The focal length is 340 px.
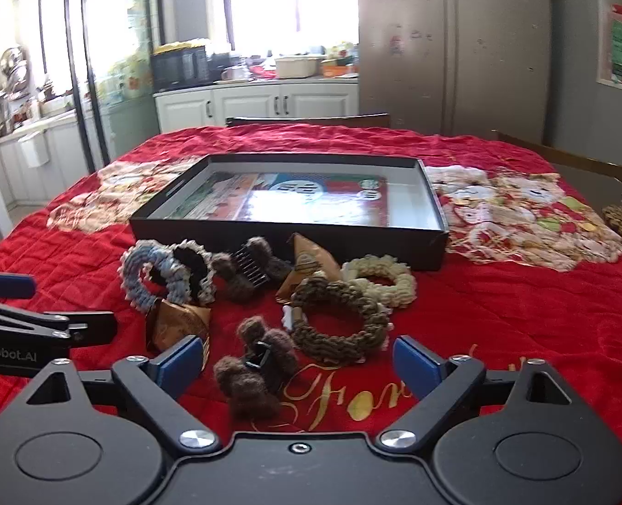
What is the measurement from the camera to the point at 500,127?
1336mm

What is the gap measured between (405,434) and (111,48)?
8.175 ft

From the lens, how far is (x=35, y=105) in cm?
248.8

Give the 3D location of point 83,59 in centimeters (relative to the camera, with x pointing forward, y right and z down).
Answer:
(140.7, -129.1, -111.6)

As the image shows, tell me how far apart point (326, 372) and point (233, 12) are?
2650 mm

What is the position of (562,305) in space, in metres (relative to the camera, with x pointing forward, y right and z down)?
(0.249, 0.231, 0.047)

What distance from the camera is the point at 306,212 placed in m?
0.396

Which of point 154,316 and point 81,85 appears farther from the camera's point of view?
point 81,85

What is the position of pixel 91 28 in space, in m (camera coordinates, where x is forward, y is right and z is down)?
(1.440, -1.326, -1.385)

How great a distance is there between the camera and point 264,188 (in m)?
0.458

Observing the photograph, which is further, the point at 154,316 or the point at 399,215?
the point at 399,215

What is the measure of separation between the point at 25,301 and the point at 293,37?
2388mm

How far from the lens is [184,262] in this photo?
0.262 metres

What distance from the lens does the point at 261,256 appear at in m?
0.277

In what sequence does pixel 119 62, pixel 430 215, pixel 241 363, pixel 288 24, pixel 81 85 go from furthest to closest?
pixel 288 24, pixel 119 62, pixel 81 85, pixel 430 215, pixel 241 363

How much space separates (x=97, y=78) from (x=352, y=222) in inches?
83.46

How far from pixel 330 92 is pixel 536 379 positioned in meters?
1.950

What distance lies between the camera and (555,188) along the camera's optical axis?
45.7 centimetres

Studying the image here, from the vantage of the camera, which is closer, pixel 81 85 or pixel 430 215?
pixel 430 215

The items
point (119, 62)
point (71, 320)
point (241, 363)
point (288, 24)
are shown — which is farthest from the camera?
point (288, 24)

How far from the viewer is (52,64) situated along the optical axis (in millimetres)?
2427

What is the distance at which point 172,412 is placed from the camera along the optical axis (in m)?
0.062

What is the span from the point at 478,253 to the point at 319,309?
7.09 inches
